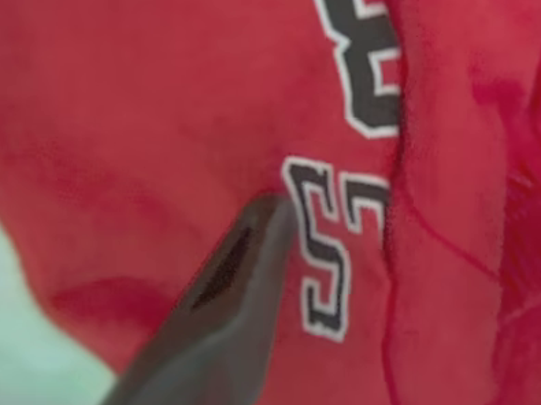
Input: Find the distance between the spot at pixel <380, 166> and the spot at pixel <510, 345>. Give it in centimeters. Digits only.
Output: 4.0
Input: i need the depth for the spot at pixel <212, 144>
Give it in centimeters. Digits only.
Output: 11.0
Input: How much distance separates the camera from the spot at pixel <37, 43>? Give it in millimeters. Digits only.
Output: 107
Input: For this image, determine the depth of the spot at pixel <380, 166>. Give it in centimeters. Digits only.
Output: 10.5
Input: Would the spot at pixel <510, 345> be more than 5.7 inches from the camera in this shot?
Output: Nope.
